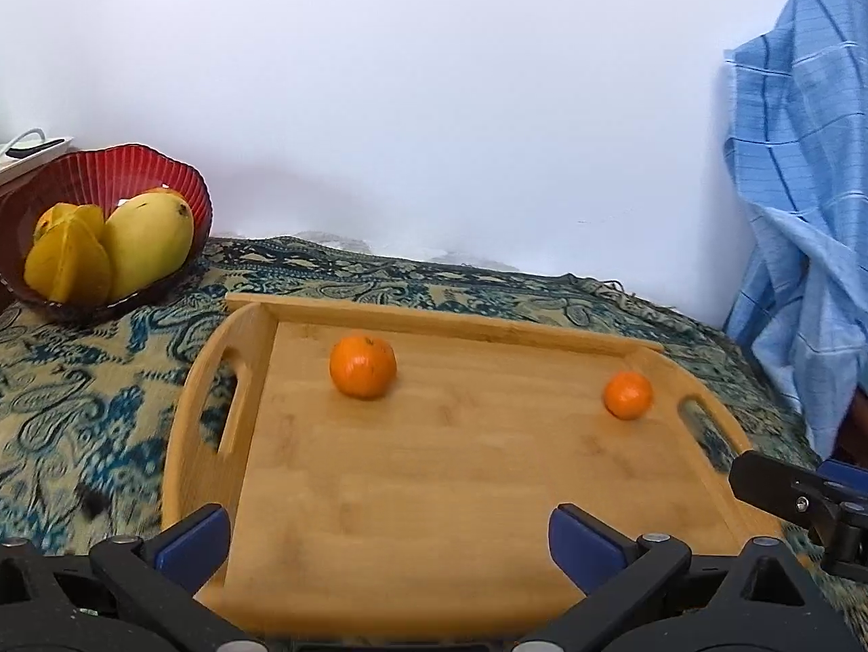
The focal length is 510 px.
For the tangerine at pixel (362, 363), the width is 4.1 cm.
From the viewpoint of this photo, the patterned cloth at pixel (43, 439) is 25.2 cm away.
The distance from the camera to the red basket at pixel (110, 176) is 43.9 cm.
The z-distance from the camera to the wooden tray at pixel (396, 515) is 24.8 cm.
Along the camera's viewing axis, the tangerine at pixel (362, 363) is 30.0 cm out.
